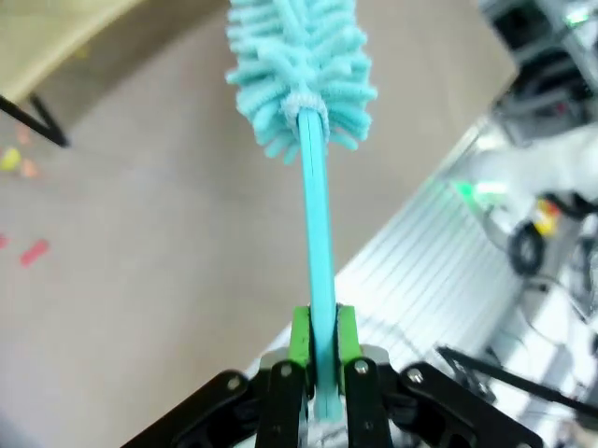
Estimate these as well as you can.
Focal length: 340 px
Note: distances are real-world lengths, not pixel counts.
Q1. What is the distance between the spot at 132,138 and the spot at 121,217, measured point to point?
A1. Approx. 10.4 cm

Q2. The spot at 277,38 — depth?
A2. Approx. 13.8 cm

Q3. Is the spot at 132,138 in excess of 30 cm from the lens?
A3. Yes

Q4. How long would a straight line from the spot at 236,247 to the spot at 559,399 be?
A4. Approx. 48.8 cm

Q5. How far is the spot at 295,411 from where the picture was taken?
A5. Approx. 8.7 cm

